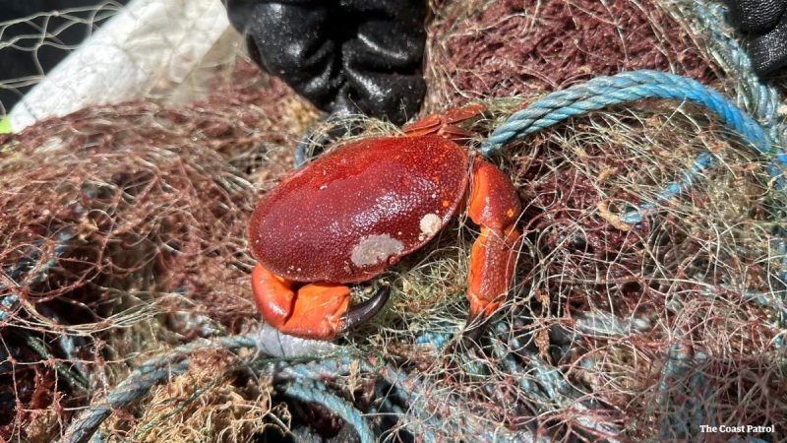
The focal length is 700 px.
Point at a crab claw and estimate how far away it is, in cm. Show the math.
Position in the image: (310, 305)
Edge pixels: (255, 297), (376, 313)
Size in the image = √((376 − 255)² + (313 − 297)²) = 122 px
Actual size ≈ 7.0 cm
Distance = focal length × actual size ÷ size in the image = 700 × 7.0 ÷ 122 = 40.2 cm
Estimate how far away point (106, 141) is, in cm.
50.5
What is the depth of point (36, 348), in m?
0.419
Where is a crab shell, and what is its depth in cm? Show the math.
Position in the image: (359, 208)
Edge pixels: (253, 253), (467, 160)
Size in the image = √((467 − 253)² + (253 − 160)²) = 233 px
Actual size ≈ 12.7 cm
Distance = focal length × actual size ÷ size in the image = 700 × 12.7 ÷ 233 = 38.2 cm
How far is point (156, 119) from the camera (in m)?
0.530
